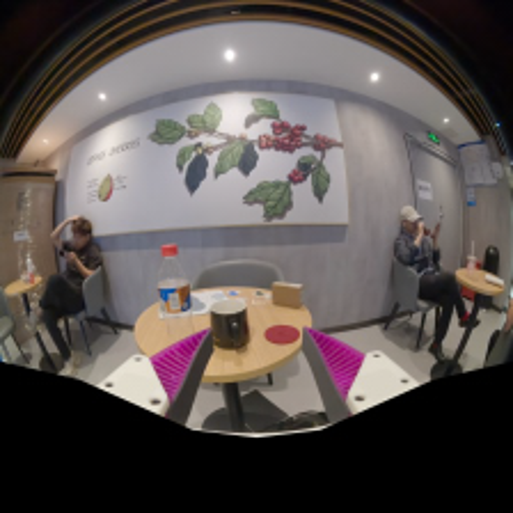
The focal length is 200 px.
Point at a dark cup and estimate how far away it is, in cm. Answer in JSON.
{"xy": [230, 321], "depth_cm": 41.8}
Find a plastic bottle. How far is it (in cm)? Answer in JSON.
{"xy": [175, 294], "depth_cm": 33.0}
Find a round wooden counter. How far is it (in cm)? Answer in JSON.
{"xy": [163, 333], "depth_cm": 46.2}
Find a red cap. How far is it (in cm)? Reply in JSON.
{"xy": [170, 250], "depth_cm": 33.5}
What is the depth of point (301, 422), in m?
0.69
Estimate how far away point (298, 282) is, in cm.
164.6
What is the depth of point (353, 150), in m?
1.47
